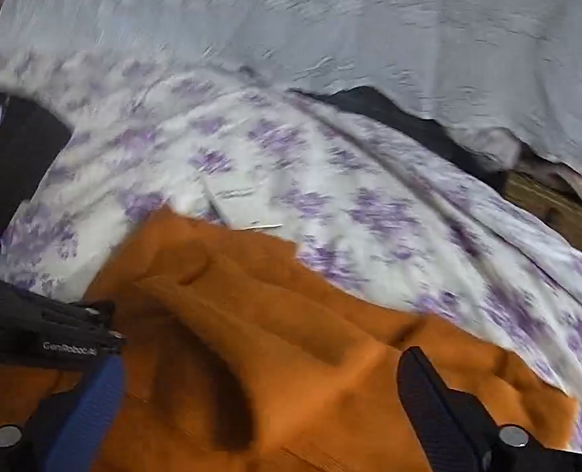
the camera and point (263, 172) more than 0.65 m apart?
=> No
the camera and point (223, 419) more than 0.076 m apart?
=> Yes
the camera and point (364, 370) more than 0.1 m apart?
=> Yes
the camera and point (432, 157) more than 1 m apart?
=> No
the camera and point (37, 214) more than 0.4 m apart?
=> No
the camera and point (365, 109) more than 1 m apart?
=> No
